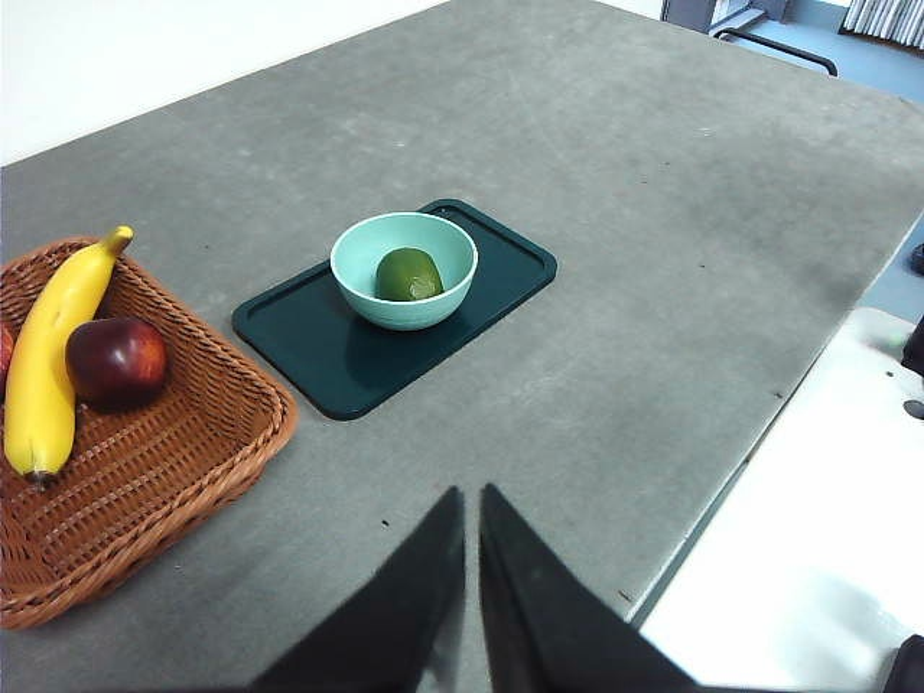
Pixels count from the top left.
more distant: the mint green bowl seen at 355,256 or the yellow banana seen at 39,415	mint green bowl
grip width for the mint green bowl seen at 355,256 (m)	0.116
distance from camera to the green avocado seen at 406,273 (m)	0.534
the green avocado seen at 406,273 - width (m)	0.051
